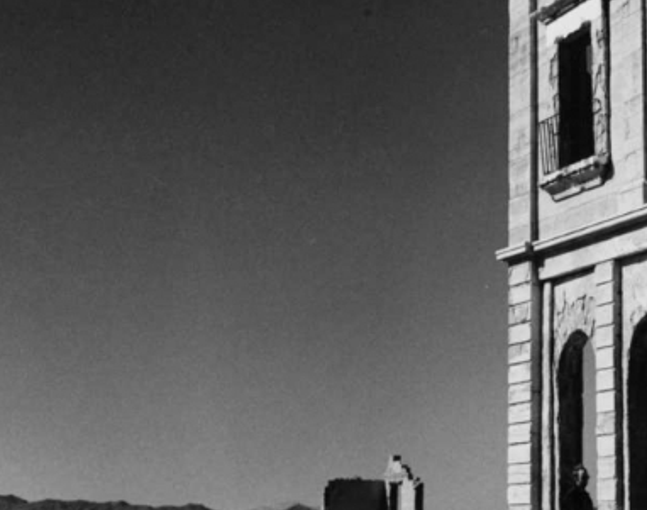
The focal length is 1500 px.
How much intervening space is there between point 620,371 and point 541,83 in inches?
178

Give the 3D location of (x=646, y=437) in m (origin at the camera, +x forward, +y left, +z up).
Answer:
(18.78, -4.02, -2.28)

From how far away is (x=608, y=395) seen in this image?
62.2 ft

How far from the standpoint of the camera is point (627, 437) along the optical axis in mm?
18599

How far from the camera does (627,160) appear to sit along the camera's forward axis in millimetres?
18825

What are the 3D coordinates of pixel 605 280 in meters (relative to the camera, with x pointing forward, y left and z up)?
(19.23, -3.62, -0.33)

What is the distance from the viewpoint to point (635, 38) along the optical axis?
18842 millimetres

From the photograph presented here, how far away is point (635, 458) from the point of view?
61.1 ft

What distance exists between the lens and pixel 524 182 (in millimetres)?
21233

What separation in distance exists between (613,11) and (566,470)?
6126mm

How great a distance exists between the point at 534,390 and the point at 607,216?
9.42 feet

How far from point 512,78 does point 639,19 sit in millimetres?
3279

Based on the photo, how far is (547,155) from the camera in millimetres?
20687

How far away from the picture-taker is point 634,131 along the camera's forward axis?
61.3 feet

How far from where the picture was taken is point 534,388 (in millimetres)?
20688

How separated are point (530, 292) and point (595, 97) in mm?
2941

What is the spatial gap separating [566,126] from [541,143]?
0.49 metres

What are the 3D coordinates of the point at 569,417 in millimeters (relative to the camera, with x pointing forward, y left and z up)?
(20411, -3337, -2198)
